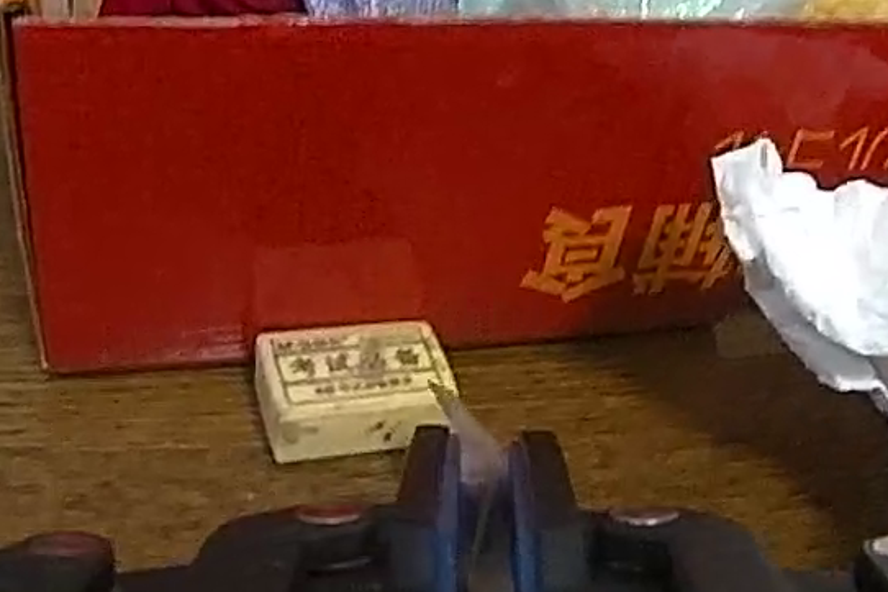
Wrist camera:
Q1. From the red cardboard box @ (659, 176) to the small yellow eraser-like block @ (356, 381): what is the 3D move in camera-relative left/right, up/down and forward/back? Give it in metres. Roughly is fine.
A1. Left by 0.05 meters / down by 0.03 meters / back by 0.01 meters.

Q2. Does the small yellow eraser-like block @ (356, 381) measure under 0.02 meters across? Reply YES or NO.
A2. NO.

